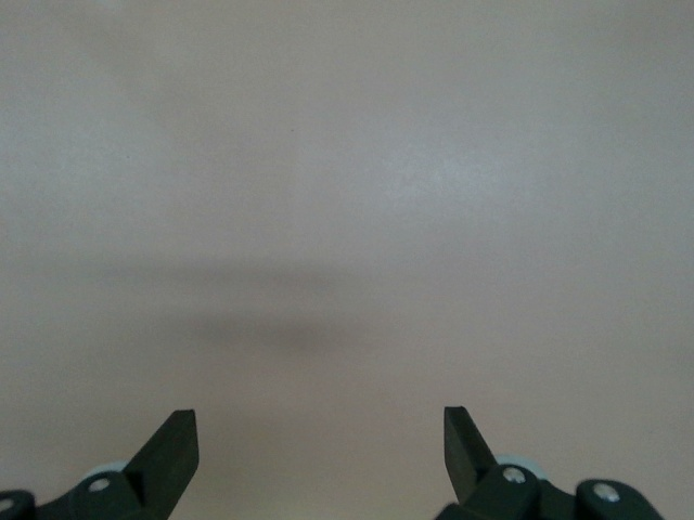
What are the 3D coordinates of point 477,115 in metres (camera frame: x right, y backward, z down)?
(0.176, -0.574, -0.201)

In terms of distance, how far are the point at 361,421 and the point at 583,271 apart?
0.39 metres

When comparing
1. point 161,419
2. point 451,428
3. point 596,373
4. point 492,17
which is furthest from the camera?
point 161,419

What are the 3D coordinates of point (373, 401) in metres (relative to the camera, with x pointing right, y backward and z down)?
(0.036, -0.626, 0.209)

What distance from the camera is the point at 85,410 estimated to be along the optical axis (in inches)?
25.70

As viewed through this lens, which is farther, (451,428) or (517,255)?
(517,255)

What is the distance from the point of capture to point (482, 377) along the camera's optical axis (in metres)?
0.61

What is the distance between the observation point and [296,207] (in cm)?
60.2

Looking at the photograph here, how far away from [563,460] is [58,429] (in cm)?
78.3

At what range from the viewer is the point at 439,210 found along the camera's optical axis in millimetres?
592

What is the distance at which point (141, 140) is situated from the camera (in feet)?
1.98

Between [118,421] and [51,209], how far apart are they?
342mm

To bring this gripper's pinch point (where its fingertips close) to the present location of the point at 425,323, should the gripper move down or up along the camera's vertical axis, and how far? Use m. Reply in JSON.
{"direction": "down", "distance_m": 0.030}

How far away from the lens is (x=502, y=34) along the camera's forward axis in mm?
560

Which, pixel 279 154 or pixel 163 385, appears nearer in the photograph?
pixel 279 154

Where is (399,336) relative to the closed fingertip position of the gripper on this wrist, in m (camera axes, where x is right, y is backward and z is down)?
(0.084, -0.450, 0.049)

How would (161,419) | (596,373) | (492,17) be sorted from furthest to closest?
(161,419) > (596,373) > (492,17)

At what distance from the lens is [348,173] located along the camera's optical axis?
59.2 centimetres

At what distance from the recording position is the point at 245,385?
634 mm

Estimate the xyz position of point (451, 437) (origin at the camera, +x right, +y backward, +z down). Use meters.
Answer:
(0.035, -0.144, 0.060)

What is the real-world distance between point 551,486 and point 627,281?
59.0 cm

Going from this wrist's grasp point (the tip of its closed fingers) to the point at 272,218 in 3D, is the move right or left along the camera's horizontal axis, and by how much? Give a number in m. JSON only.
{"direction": "left", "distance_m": 0.100}

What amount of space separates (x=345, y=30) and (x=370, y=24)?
1.38 inches

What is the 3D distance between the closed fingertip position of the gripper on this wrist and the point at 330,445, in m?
0.52

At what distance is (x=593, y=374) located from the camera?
1.985 feet

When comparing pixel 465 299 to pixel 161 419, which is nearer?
pixel 465 299

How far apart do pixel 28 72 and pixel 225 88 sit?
289mm
